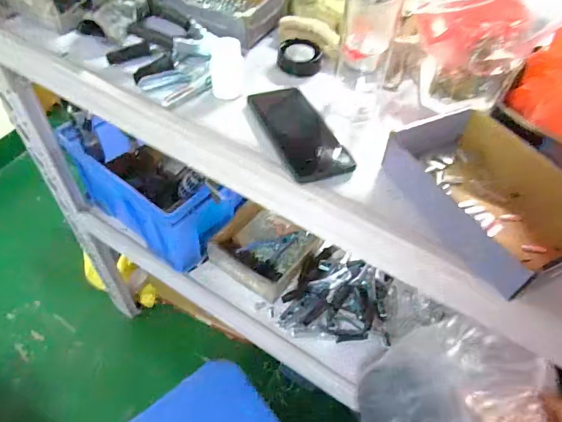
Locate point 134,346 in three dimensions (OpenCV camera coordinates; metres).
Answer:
(-0.501, 0.463, 1.405)

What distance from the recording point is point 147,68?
55.0cm

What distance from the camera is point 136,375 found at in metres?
1.354

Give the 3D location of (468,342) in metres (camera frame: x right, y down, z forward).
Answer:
(0.235, 0.165, 0.513)

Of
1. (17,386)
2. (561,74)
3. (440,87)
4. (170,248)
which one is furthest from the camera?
(17,386)

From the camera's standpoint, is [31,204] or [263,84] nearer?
[263,84]

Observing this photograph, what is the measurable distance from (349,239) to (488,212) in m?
0.150

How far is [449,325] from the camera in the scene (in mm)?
531

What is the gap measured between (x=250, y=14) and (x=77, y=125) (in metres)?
0.470

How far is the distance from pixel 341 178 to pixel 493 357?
28.3cm

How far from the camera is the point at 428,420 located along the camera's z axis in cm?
53.8

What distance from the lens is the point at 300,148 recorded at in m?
0.510

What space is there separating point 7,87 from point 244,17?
1.449 feet

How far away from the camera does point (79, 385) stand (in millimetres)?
1290

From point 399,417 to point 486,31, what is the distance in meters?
0.514

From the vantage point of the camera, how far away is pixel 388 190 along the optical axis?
0.446m

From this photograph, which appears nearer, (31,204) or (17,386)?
(17,386)

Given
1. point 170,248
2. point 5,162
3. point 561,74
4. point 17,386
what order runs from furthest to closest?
point 5,162
point 17,386
point 170,248
point 561,74

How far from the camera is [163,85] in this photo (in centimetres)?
55.2

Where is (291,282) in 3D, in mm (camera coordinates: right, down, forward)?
(22, 151, 868)

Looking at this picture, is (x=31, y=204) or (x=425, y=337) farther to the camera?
(x=31, y=204)

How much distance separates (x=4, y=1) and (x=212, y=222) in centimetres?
50.5

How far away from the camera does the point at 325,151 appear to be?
0.495 metres
